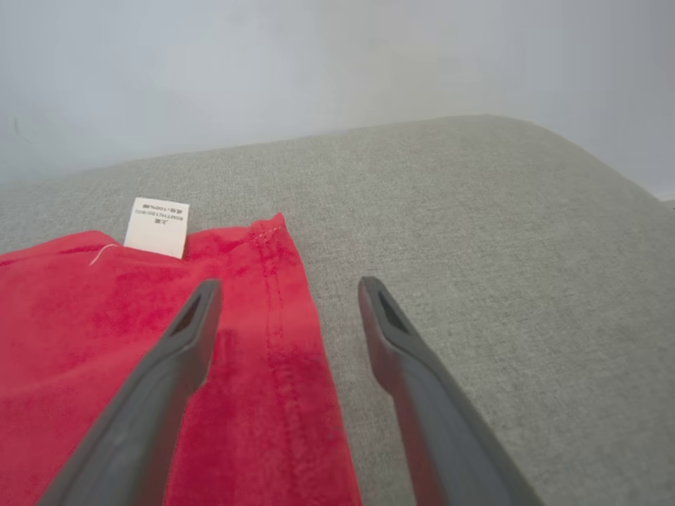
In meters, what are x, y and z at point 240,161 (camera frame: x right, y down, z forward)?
(-0.070, -0.066, 0.242)

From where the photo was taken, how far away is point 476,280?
16.6 centimetres

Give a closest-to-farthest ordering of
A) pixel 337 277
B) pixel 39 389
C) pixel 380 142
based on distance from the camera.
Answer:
pixel 39 389 → pixel 337 277 → pixel 380 142

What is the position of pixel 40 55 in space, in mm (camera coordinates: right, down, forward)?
(-297, -199, 306)

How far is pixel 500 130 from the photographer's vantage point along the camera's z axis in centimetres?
28.8

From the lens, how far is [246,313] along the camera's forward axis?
0.467 feet

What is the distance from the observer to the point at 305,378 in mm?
126

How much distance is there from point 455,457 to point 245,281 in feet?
0.383

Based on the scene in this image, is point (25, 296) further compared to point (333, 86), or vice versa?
point (333, 86)

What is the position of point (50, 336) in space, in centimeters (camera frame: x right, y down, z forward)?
(-11.7, 3.4, 12.8)

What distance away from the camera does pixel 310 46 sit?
1.105 ft

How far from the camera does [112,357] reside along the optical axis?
12.2cm

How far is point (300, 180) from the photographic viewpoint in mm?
219

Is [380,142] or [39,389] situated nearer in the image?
[39,389]

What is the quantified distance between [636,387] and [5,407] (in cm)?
22.6

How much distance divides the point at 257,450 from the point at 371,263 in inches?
3.73

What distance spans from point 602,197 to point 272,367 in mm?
223

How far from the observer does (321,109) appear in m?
0.388

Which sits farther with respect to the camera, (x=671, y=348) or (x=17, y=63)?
(x=17, y=63)

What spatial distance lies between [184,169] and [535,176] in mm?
235

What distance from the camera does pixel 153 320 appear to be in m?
0.136

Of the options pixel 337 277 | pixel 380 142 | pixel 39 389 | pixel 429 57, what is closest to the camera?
pixel 39 389

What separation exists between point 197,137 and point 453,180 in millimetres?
307
